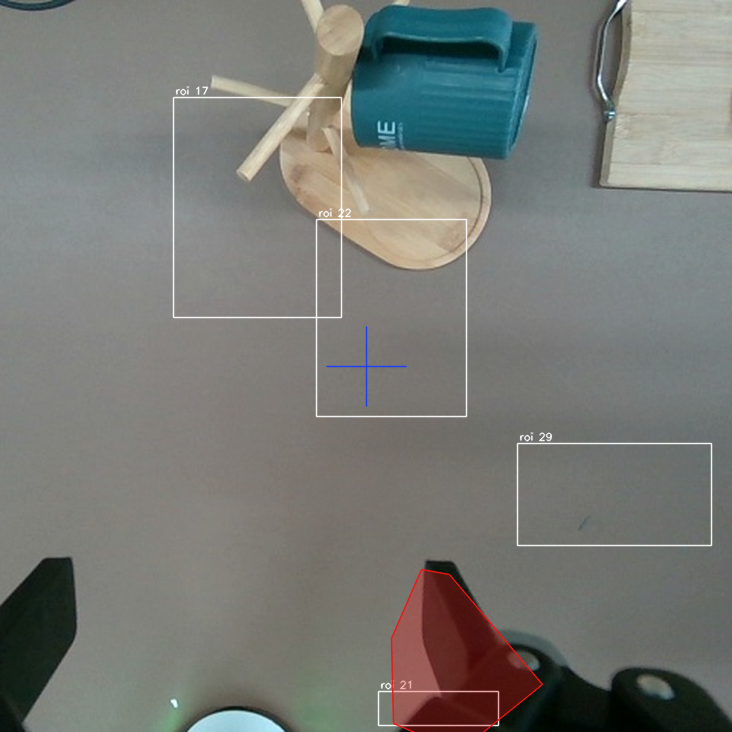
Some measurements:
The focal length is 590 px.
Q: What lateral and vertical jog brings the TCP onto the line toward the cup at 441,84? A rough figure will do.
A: 10 centimetres to the right; 21 centimetres up
